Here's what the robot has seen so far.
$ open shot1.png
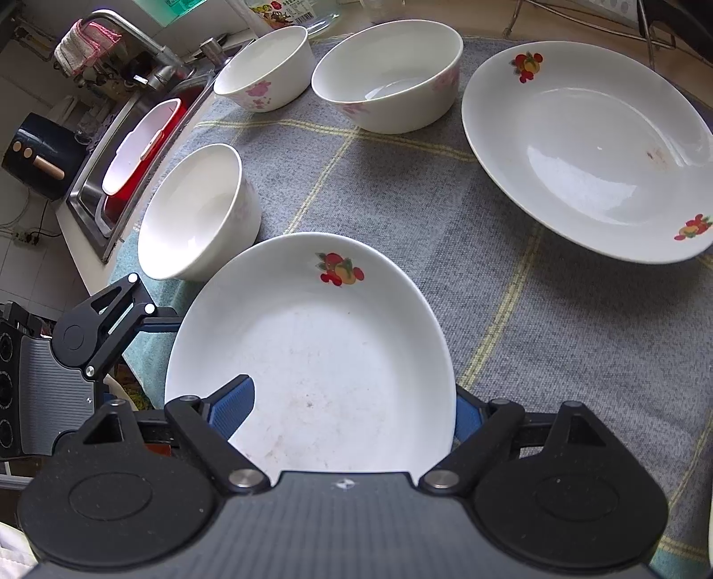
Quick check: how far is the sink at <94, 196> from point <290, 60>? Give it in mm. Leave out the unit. 737
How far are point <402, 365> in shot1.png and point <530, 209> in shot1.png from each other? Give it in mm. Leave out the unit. 97
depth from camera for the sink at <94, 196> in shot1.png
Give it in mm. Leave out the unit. 652
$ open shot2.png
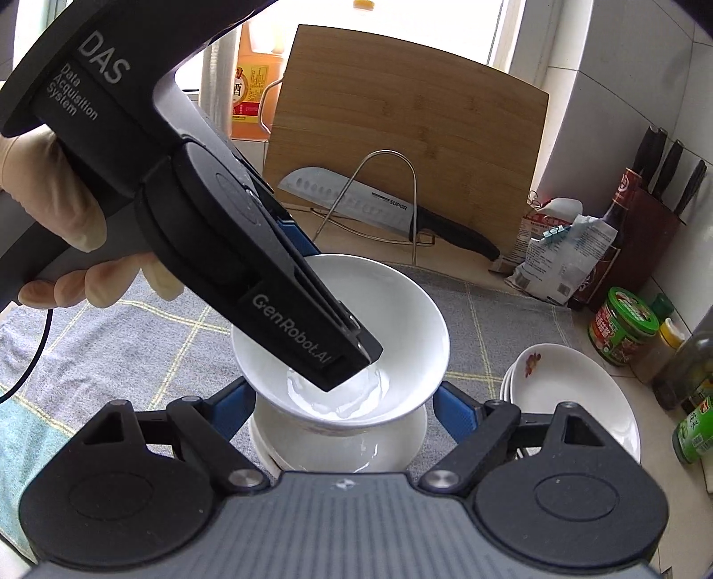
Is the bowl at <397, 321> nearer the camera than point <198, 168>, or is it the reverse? point <198, 168>
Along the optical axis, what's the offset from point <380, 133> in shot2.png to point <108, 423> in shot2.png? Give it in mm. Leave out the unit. -300
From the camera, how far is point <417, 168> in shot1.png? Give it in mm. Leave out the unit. 204
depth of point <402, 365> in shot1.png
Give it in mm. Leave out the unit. 143
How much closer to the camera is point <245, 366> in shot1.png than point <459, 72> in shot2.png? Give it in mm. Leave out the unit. 150
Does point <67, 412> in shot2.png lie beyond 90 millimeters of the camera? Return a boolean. true
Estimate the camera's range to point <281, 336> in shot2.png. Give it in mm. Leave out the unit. 88
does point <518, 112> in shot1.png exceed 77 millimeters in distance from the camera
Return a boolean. true
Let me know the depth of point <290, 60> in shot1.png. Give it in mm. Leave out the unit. 231
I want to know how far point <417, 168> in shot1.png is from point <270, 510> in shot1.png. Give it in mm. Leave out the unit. 208
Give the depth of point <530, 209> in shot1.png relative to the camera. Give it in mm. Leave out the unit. 138
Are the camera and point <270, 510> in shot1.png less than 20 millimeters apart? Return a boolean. false
